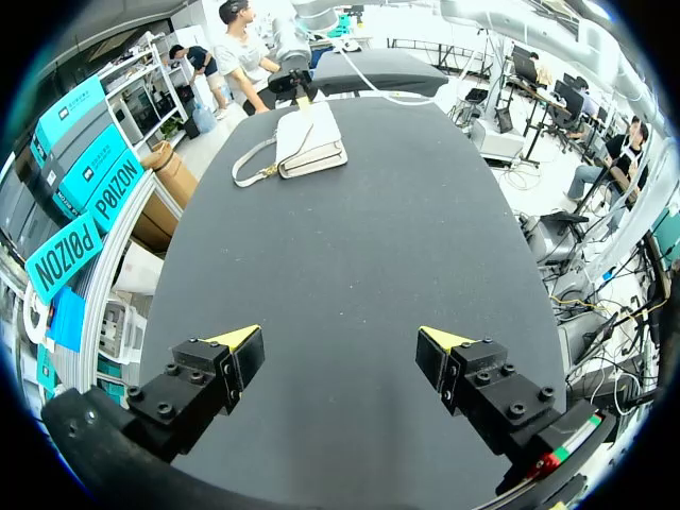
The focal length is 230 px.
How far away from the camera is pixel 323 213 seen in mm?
366

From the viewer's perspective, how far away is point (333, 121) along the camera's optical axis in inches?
16.48

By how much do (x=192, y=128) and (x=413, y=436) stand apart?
12.780ft

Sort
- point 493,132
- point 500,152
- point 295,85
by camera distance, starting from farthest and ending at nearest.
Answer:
point 500,152, point 493,132, point 295,85

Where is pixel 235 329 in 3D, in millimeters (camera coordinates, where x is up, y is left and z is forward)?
(-107, 145, 277)

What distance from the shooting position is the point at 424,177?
38.6cm

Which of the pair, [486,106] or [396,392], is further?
[486,106]

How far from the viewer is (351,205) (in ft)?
1.21

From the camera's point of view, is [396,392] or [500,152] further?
[500,152]

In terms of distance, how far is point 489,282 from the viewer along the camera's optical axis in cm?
26.9

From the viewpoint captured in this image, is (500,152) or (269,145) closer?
(269,145)

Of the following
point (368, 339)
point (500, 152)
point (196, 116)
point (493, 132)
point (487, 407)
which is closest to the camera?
point (487, 407)

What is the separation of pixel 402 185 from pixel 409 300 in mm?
211

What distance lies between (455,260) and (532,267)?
15.3 cm

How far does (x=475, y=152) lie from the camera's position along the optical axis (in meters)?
0.42

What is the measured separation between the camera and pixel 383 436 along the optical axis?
7.46 inches

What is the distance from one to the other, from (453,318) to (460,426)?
145mm

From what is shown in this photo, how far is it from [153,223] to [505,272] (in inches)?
63.46

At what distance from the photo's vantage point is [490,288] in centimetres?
26.5

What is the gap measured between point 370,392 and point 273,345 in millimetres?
133

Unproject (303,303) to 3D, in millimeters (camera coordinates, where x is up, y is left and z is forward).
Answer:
(-66, 48, 288)

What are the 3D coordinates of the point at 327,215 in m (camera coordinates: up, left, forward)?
(0.061, 0.019, 0.362)

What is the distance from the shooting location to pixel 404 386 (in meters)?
0.22
